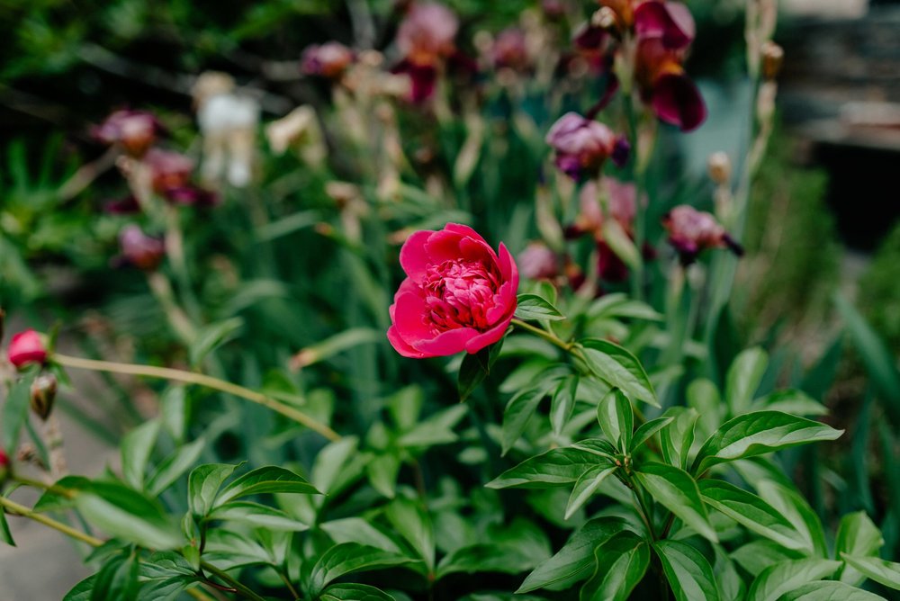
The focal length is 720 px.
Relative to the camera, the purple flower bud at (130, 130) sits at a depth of ninety-three centimetres.
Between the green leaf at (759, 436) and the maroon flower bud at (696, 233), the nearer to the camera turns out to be the green leaf.
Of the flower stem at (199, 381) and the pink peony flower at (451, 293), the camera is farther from the flower stem.
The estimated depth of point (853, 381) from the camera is eighty-nine centimetres.
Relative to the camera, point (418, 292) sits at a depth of forty-five centimetres.
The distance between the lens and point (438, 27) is ninety-eight centimetres.
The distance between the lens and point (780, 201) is one hundred twenty-four centimetres.
